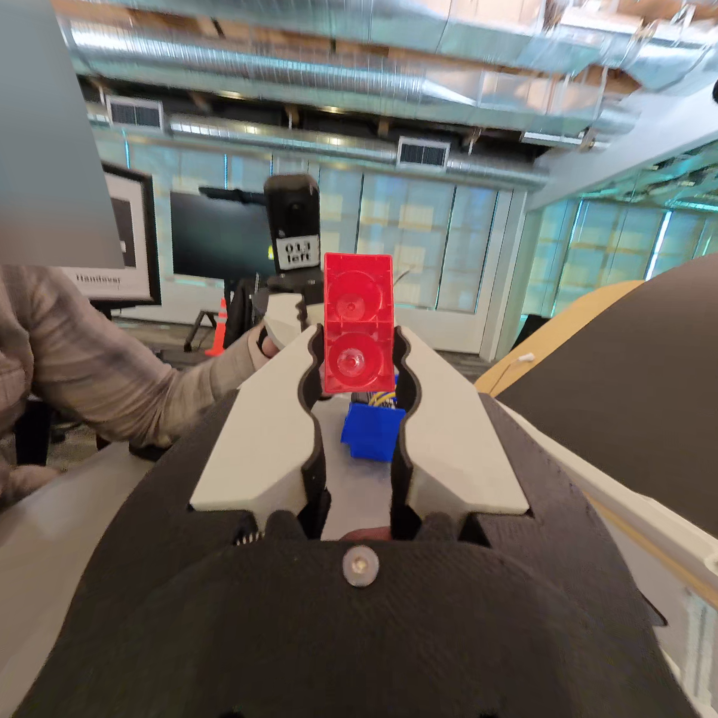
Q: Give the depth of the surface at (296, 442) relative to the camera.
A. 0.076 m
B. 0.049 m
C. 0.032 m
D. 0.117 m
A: A. 0.076 m
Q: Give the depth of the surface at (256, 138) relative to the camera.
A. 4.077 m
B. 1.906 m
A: A. 4.077 m
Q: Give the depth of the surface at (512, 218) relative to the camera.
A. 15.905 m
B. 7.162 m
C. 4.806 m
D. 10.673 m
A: C. 4.806 m
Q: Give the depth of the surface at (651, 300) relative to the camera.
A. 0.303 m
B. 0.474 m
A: A. 0.303 m
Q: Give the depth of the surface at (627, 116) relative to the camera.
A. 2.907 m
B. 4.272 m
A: A. 2.907 m
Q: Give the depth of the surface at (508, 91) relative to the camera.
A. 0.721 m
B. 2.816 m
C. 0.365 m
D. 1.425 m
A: B. 2.816 m
